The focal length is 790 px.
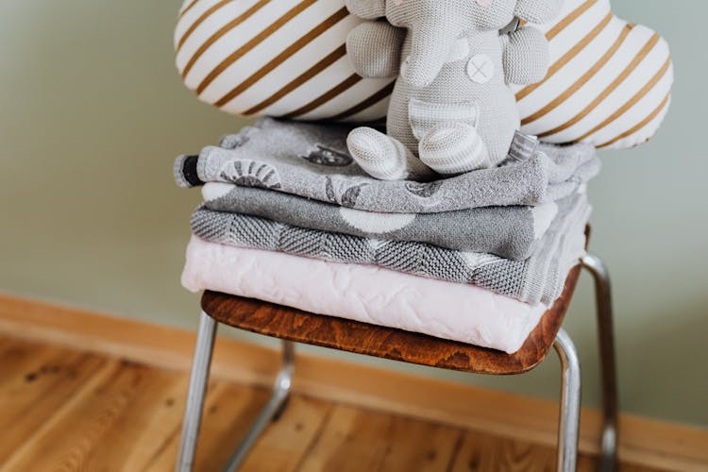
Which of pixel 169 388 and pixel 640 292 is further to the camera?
pixel 169 388

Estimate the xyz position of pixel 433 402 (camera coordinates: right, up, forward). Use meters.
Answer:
(0.13, -0.27, 1.26)

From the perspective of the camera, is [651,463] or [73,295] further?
[73,295]

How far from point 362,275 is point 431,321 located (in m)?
0.08

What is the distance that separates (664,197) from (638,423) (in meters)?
0.35

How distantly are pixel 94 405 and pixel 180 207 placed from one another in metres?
0.36

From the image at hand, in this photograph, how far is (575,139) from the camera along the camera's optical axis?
83 cm

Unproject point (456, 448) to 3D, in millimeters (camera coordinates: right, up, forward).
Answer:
(157, -326, 1205)

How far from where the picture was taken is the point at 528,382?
119 cm

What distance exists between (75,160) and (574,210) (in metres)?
0.85

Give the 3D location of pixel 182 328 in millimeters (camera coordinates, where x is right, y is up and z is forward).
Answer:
(-298, -162, 1369)

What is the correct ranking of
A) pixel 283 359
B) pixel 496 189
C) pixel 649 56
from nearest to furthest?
pixel 496 189 < pixel 649 56 < pixel 283 359

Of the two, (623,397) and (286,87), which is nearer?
(286,87)

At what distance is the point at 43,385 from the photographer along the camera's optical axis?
134cm

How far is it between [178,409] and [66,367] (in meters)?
0.25

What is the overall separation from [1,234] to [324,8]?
2.89 ft

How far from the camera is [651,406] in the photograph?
1150 millimetres

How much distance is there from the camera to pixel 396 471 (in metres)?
1.15

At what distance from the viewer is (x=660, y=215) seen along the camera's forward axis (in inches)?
41.1

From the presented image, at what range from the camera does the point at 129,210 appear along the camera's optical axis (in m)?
1.30

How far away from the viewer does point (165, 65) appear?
117 cm

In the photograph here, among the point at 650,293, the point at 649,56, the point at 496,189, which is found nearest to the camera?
the point at 496,189

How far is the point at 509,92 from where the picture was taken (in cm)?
75
